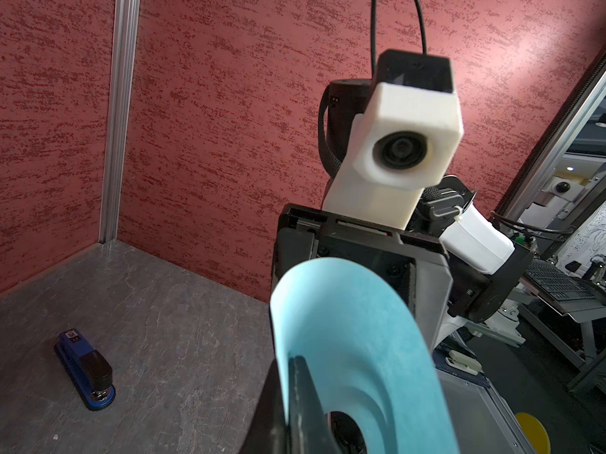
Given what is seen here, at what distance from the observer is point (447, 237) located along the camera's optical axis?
1.035ft

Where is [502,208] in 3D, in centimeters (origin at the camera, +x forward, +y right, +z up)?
(67.9, 50.5, 4.4)

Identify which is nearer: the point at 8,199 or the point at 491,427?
the point at 8,199

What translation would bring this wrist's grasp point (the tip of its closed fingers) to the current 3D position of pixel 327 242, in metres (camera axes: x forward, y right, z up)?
(0.054, 0.019, 0.041)

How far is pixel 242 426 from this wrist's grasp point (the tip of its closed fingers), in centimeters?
49.7

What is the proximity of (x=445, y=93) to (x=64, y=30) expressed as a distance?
70.4 cm

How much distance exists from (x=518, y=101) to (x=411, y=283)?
27.92 inches

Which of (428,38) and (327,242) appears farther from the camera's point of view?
(428,38)

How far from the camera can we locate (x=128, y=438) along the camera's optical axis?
392mm

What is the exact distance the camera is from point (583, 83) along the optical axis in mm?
585

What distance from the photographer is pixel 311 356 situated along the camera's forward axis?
0.351 feet

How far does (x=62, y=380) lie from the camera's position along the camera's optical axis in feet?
1.37

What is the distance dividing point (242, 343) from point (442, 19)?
32.69 inches

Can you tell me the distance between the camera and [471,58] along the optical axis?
23.19 inches

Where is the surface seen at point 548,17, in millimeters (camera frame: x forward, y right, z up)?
(560, 510, 409)

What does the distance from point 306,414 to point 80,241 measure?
875mm

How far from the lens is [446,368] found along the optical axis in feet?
2.76

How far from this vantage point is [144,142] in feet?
2.25

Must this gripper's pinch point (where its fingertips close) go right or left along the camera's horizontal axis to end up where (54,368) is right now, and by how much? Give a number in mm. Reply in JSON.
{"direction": "left", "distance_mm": 432}

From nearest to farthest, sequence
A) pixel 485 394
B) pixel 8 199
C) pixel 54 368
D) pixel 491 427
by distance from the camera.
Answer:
1. pixel 54 368
2. pixel 8 199
3. pixel 491 427
4. pixel 485 394

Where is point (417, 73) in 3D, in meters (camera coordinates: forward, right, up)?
(0.100, 0.043, 0.055)

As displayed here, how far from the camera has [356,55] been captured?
59.6 centimetres

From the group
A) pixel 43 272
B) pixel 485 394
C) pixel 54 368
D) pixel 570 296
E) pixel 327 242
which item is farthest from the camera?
pixel 485 394

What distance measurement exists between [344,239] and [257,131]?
0.58m

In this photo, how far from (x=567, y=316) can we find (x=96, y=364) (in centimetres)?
90.9

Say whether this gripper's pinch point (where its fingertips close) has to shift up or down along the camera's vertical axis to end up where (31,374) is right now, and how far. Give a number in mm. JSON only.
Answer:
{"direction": "down", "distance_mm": 184}

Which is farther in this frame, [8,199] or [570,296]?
[570,296]
